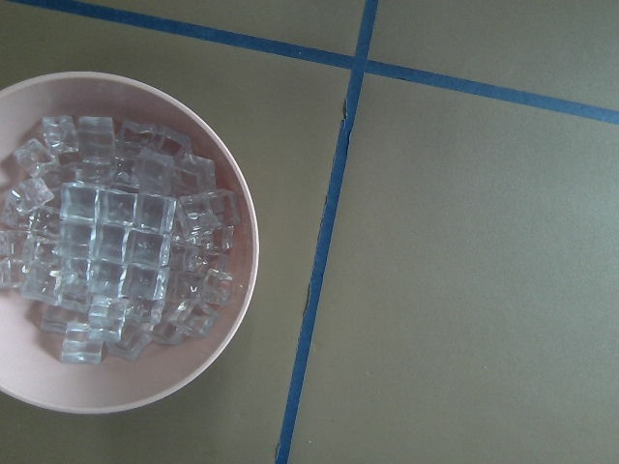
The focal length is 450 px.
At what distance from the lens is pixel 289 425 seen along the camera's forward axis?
0.37 m

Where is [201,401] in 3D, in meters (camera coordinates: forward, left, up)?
(0.367, 0.089, -0.140)

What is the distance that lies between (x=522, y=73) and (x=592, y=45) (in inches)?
2.41

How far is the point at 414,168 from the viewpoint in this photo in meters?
0.36

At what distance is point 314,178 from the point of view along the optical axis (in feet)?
1.17

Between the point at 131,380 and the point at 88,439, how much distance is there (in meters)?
0.12

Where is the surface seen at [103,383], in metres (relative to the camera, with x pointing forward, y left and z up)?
(0.294, 0.136, -0.101)

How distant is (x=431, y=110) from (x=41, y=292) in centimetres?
31.9

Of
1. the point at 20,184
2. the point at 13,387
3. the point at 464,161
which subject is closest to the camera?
the point at 13,387

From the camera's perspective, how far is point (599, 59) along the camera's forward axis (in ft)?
1.17

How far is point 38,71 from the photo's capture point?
346 millimetres

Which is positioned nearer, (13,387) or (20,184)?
(13,387)

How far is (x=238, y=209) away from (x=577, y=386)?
1.046 ft

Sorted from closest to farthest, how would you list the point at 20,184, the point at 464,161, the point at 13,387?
the point at 13,387, the point at 20,184, the point at 464,161

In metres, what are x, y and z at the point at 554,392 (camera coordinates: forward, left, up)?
(0.376, -0.205, -0.137)

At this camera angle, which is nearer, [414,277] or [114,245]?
[114,245]

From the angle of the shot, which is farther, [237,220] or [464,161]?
[464,161]

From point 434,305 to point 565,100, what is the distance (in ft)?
0.65

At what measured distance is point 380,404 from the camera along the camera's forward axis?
14.61 inches

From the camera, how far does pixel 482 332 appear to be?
37.0 cm

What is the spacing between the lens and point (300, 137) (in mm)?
355

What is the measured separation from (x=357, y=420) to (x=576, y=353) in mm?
192

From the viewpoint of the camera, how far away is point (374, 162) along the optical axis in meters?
0.36
